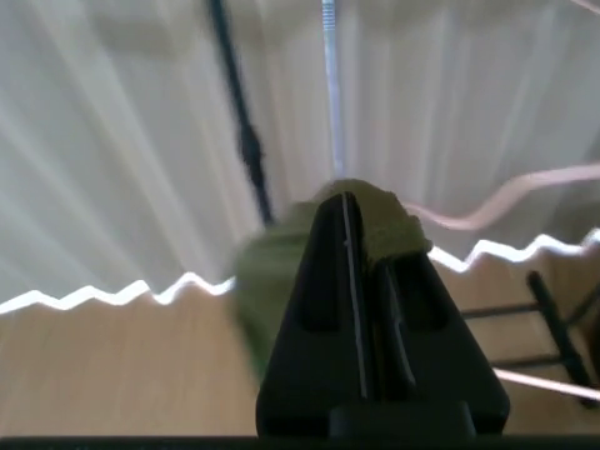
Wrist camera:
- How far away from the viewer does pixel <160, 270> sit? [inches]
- approximately 51.2 in
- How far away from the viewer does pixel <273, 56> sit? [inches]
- approximately 30.3 in
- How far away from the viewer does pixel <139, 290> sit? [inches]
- approximately 54.2 in
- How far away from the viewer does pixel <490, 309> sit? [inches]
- approximately 46.7 in
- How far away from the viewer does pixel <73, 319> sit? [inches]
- approximately 53.7 in
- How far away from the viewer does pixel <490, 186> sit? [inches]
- approximately 39.4 in
